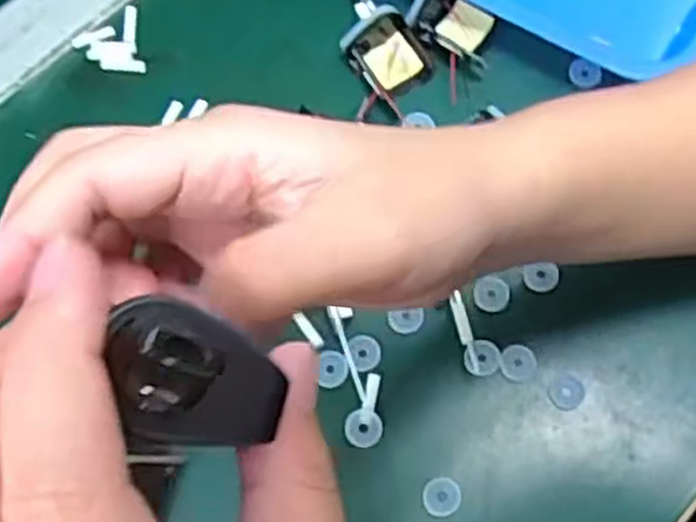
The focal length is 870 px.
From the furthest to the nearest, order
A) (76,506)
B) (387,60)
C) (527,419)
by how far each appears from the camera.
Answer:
(387,60) > (527,419) > (76,506)

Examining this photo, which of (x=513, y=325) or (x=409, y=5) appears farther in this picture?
(x=409, y=5)

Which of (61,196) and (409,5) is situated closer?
(61,196)

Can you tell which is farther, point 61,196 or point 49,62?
point 49,62

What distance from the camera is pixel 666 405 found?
1.319 feet

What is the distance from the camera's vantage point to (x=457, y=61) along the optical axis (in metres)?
0.471

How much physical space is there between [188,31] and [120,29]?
0.120 ft

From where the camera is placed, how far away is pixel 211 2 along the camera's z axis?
1.632ft

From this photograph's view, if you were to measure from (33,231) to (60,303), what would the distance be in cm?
8.5

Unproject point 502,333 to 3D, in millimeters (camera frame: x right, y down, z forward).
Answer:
(75, 35, 415)

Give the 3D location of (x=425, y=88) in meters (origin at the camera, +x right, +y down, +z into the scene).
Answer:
(0.042, -0.093, 0.468)

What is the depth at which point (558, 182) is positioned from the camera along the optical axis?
0.267m

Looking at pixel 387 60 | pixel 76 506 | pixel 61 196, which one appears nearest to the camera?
pixel 76 506

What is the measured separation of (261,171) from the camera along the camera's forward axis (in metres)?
0.243

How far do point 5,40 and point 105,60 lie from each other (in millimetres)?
56

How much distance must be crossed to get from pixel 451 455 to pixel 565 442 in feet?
0.179

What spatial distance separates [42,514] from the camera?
13.7 centimetres

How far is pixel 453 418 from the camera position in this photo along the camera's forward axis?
0.409 metres

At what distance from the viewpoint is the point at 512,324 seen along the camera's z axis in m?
0.415

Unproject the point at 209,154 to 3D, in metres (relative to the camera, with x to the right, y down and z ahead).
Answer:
(-0.037, -0.029, 0.241)

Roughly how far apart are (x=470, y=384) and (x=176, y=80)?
0.744ft

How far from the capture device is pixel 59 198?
23.2 centimetres

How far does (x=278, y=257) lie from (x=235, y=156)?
40 millimetres
